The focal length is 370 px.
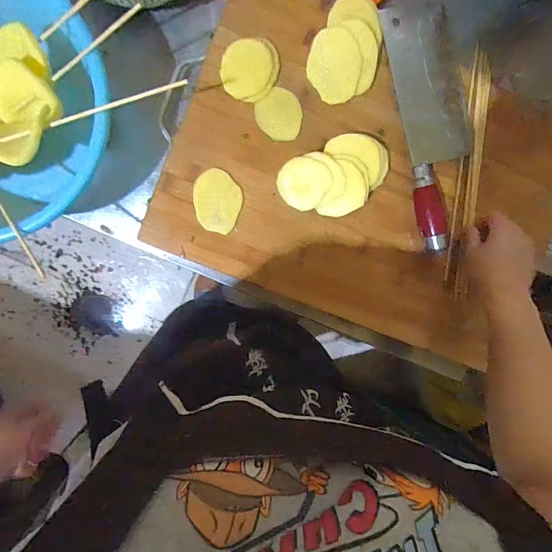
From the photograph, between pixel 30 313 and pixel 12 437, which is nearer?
pixel 12 437

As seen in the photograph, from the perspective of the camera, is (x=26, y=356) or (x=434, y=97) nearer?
(x=434, y=97)

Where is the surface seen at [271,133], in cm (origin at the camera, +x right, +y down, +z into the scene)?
(-0.5, -17.3, 44.7)

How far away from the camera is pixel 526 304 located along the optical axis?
39.3cm

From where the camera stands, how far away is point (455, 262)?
1.600ft

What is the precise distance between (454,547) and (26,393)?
151.3 centimetres

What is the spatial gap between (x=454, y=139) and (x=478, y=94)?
6.9 centimetres

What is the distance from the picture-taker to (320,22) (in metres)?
0.45

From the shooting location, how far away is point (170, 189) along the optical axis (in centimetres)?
44.4

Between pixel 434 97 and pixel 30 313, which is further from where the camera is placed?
pixel 30 313

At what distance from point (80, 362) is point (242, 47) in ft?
4.12

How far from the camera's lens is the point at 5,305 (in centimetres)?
129.8

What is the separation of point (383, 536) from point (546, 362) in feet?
1.01

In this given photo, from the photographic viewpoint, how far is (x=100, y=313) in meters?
1.34

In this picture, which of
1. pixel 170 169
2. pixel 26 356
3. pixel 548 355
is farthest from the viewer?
pixel 26 356

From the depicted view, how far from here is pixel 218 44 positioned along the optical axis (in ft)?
1.45

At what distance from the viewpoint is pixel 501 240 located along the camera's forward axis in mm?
420

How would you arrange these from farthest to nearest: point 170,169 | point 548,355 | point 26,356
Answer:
point 26,356 > point 170,169 > point 548,355

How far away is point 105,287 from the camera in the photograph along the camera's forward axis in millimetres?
1324

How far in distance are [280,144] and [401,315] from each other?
0.27 metres

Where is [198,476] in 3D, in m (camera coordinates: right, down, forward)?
(-0.038, 0.099, 0.180)

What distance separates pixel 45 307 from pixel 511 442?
1421 millimetres

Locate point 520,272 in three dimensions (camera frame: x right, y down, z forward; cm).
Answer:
(26.9, -0.4, 40.1)
